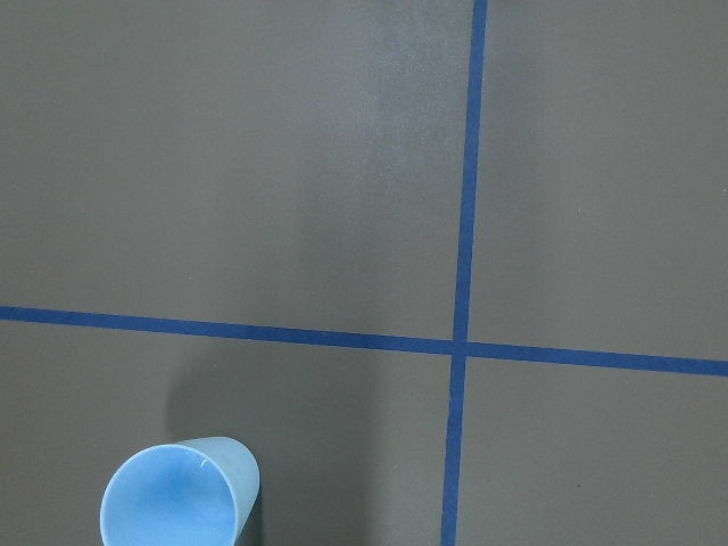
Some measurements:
1. Depth reading at the surface at (584,519) (centimetres)? Number only.
34.4
2. Looking at this photo, what's the depth of the surface at (578,410) (centimetres)? Number only.
35.1
3. Range to the surface at (240,83) (centimetres)? Number only.
39.3
4. camera to the surface at (349,464) distance pls
Give it in centimetres. Number only.
35.8
